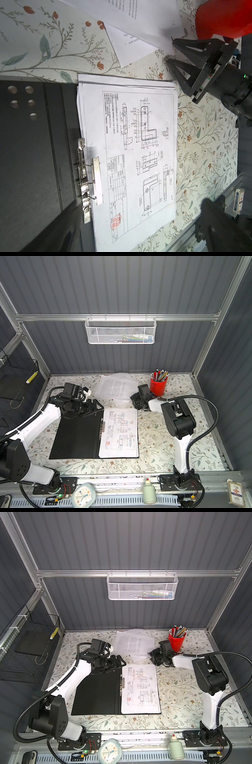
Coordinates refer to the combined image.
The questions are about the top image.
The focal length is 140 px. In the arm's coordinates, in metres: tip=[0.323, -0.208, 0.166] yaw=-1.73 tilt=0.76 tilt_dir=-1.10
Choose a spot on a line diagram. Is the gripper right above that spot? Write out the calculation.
Line diagram: pixel (136, 141)
Going straight down, the gripper lands at: (80, 160)
Error right in the image ≈ 0.104 m
Error up in the image ≈ 0.014 m
Image right, in the arm's axes = (cos(yaw), sin(yaw)) = (cos(-1.73), sin(-1.73)) = (-0.159, -0.987)
Image up, in the arm's axes = (-sin(yaw), cos(yaw)) = (0.987, -0.159)
Move = error right × image right + error up × image up = 0.104 × (-0.159, -0.987) + 0.014 × (0.987, -0.159) = (-0.003, -0.105) m
Target = tip + move = (0.323, -0.208) + (-0.003, -0.105) = (0.320, -0.313) m
Distance to move = √((-0.003)² + (-0.105)²) = 0.105 m
Lined up (within 0.02 m)? 0.105 ≥ 0.02, so no
